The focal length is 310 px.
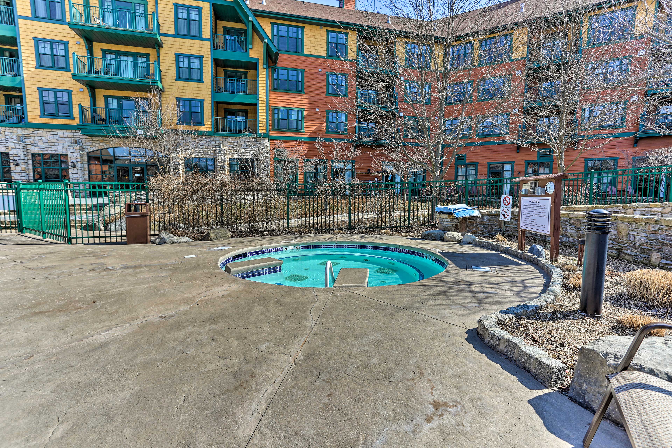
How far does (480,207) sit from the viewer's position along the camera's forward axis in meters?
11.9

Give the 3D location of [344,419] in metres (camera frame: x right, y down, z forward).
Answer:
(0.06, 1.41, 2.21)

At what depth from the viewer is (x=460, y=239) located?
31.7 ft

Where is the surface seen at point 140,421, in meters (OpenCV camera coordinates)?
(-1.39, 1.40, 2.18)

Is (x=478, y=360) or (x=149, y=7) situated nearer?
(x=478, y=360)

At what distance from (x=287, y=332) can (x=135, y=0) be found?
92.9 feet

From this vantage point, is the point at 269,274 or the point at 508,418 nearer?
the point at 508,418

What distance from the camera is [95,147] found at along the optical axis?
70.2ft

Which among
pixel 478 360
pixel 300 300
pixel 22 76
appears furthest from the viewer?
pixel 22 76

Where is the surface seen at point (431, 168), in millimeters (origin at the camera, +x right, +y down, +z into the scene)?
(4528, -2644, 14555)

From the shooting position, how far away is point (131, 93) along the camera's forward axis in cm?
2220

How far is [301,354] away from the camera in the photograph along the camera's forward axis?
306cm

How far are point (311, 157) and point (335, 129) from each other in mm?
3244

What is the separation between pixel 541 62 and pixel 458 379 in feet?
55.7

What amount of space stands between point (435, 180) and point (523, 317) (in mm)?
9613

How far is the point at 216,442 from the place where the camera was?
6.60ft

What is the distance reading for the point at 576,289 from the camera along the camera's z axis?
4.93 metres

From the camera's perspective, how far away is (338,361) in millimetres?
2920

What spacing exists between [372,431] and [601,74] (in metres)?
15.0

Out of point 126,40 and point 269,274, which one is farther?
point 126,40

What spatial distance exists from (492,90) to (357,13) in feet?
64.1

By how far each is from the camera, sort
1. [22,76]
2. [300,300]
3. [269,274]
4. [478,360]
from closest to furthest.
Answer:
[478,360]
[300,300]
[269,274]
[22,76]

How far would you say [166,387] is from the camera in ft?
8.38
